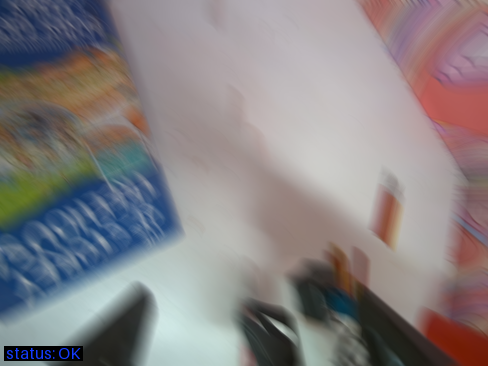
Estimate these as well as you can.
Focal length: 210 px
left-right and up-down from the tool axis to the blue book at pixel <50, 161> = Left: 14.1 cm; up: 3.5 cm
